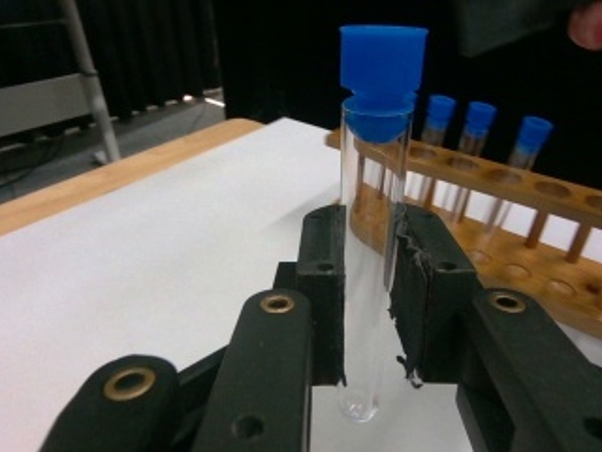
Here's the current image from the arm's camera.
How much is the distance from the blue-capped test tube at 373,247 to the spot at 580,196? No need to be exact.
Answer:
Roughly 0.24m in a straight line.
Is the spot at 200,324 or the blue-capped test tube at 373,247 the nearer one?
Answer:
That would be the blue-capped test tube at 373,247.
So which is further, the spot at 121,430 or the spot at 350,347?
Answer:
Looks like the spot at 350,347.
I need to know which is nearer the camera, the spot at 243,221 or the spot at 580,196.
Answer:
Going with the spot at 580,196.
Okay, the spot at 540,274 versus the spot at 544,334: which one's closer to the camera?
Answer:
Should be the spot at 544,334.
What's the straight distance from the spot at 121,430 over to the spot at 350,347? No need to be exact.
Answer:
I'd say 0.05m.
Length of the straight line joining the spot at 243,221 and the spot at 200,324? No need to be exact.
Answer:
Close to 0.12m.
